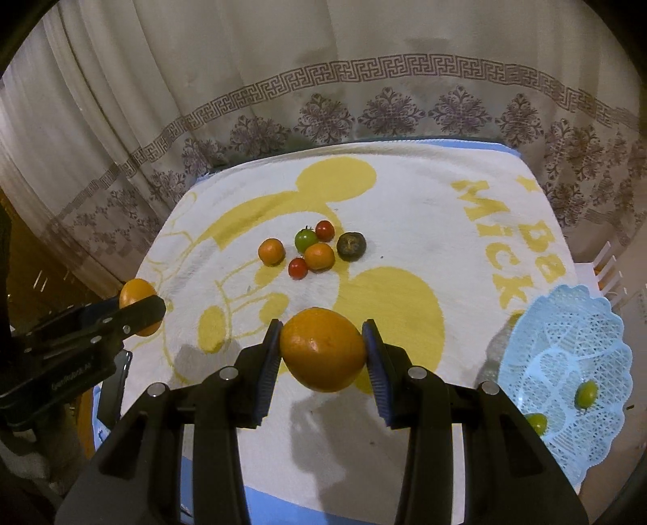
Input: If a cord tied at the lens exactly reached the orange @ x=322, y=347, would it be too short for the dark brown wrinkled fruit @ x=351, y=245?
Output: Yes
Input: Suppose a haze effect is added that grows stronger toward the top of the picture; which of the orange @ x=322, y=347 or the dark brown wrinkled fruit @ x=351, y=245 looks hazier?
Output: The dark brown wrinkled fruit
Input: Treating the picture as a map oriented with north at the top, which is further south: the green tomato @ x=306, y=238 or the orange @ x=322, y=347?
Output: The orange
